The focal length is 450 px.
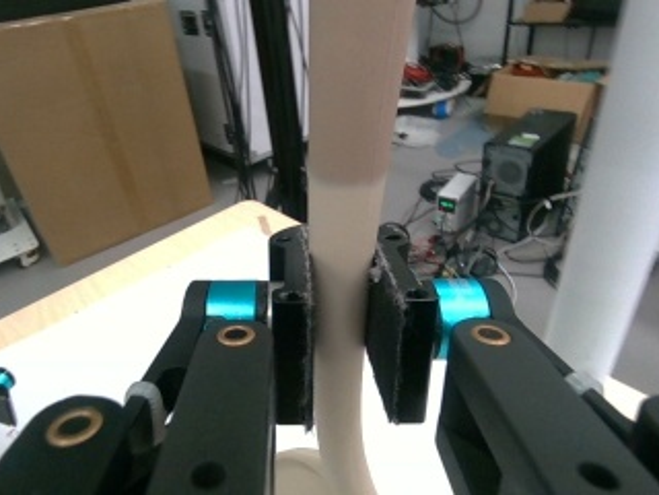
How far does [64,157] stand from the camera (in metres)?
1.54

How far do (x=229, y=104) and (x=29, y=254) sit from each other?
41.48 inches

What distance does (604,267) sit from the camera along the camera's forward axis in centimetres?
11.9

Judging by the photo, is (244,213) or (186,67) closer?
(244,213)

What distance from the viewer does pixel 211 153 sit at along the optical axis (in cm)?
236.2

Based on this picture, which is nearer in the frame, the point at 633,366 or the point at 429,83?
the point at 633,366

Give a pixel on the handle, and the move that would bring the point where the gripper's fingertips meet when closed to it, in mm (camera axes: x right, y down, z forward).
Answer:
(342, 256), offset (4, -5, -23)

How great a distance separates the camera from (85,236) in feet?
5.61

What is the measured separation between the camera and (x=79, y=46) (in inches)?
56.58

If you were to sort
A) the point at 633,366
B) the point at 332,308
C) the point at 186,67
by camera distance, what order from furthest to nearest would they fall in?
the point at 186,67
the point at 633,366
the point at 332,308

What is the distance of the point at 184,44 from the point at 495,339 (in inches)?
90.92

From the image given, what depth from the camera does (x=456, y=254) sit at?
163.0 centimetres

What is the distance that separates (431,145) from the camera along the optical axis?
8.020 ft

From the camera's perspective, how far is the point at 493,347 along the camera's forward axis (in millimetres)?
68

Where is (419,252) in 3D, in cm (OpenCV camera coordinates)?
(32.5, 1.9, 168.8)

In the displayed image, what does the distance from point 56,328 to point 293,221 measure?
0.35 meters

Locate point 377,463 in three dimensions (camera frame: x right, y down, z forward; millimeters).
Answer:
(36, 164, 345)

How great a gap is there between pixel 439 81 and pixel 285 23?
180.8cm
